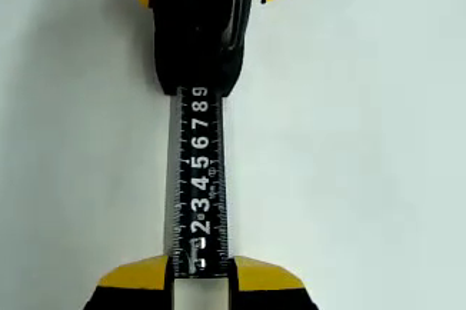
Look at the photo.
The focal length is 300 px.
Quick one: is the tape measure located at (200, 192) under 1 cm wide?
no

